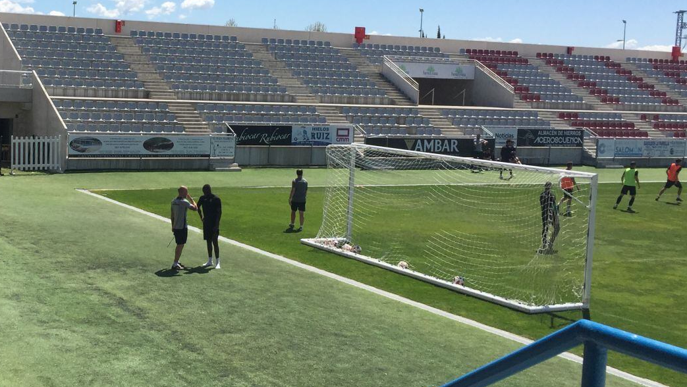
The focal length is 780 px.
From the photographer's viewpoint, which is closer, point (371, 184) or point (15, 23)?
point (371, 184)

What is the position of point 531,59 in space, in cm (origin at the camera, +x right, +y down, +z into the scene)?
(1484, -1059, 6160)

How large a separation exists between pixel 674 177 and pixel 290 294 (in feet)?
66.9

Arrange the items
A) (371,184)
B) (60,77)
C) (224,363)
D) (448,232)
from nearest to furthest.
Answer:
(224,363) < (448,232) < (371,184) < (60,77)

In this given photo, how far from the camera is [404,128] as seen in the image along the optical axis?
4358 cm

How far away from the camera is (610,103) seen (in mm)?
56284

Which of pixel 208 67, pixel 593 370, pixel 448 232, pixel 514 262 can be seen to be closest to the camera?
pixel 593 370

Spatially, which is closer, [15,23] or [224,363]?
[224,363]

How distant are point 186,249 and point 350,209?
184 inches

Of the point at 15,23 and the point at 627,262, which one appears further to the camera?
the point at 15,23

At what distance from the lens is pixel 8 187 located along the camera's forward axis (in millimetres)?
26062

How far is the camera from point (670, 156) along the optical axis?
152ft

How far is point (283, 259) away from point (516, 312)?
563 cm

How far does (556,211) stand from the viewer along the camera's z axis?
17.4 m

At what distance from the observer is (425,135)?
136ft

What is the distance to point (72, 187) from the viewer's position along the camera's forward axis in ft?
89.5

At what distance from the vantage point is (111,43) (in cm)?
4650

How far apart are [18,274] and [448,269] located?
886 centimetres

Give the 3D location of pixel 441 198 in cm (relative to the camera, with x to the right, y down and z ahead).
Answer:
(359, 18, 2848)

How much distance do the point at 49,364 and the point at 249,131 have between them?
91.0 ft

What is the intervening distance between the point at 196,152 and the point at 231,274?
20.1m

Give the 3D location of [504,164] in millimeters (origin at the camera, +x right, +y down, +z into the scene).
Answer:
(3423, -608, 16530)

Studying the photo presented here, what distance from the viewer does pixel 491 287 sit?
16.0 m
